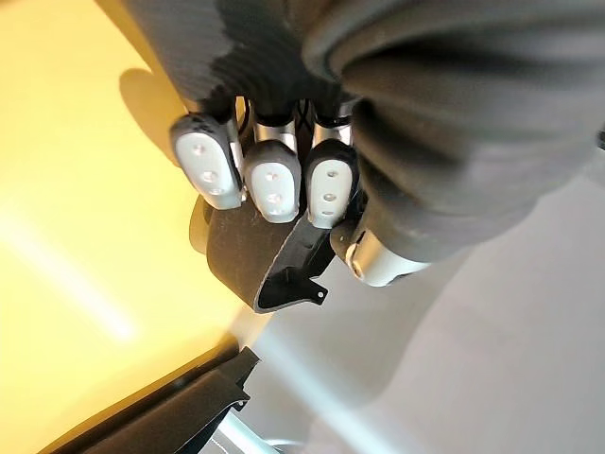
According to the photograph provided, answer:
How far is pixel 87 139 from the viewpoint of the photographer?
9.9cm

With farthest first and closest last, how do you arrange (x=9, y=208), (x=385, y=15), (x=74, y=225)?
(x=74, y=225)
(x=9, y=208)
(x=385, y=15)

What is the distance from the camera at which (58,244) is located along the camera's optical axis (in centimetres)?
10.8

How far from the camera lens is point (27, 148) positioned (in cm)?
8.5

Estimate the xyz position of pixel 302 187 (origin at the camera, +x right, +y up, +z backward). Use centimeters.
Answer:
(-0.3, 2.1, -12.1)

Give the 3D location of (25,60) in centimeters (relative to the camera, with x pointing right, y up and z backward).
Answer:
(-7.7, 4.8, -7.6)

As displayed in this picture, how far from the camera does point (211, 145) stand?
0.277ft

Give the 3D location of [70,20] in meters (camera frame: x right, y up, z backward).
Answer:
(-0.069, 0.062, -0.080)

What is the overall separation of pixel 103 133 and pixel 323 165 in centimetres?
8.1

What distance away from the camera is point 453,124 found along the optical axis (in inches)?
1.69

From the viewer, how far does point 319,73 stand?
5.7 centimetres

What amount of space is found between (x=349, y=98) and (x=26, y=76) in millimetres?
90

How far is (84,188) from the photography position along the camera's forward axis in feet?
0.35

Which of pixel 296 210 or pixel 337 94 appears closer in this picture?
pixel 337 94

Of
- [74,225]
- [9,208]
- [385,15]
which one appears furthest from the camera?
[74,225]

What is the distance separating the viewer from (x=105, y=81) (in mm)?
95

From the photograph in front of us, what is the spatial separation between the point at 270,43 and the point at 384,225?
4.8 cm

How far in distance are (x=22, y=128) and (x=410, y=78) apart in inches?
4.17

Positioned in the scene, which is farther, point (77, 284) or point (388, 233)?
point (77, 284)

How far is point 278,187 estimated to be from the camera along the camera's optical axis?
9.6 centimetres

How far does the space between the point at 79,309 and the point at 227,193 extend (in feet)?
0.30

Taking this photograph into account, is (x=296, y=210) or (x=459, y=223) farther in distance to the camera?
(x=296, y=210)
